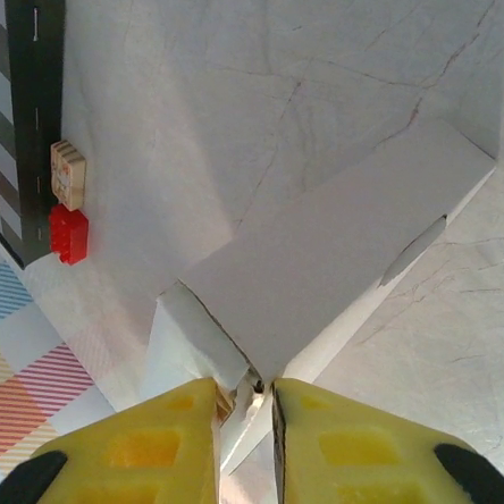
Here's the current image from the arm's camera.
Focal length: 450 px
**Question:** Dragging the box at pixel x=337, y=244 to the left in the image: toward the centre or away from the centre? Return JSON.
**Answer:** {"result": "toward the centre"}

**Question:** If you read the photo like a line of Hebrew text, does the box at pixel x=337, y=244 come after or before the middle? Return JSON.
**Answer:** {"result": "before"}

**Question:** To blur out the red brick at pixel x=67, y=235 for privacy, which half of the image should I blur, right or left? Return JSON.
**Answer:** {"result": "left"}

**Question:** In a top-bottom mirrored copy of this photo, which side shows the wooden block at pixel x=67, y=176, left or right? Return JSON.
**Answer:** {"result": "left"}

